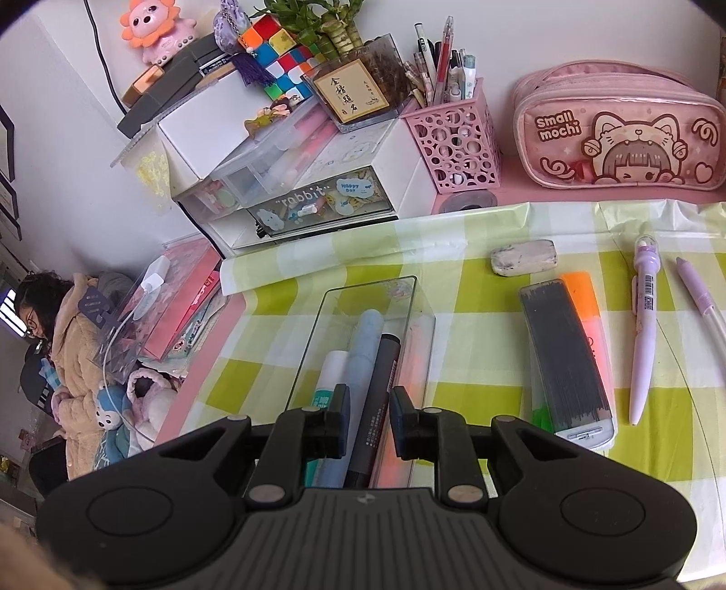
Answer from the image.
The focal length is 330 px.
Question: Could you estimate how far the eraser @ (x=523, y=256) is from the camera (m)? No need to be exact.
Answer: 0.22 m.

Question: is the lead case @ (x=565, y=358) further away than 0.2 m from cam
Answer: Nope.

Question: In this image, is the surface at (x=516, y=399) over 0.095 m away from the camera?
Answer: Yep.

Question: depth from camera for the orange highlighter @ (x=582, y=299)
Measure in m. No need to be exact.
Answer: 0.18 m.

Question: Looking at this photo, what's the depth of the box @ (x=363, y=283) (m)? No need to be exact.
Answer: 0.30 m.

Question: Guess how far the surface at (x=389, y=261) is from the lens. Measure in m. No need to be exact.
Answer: 0.30 m.

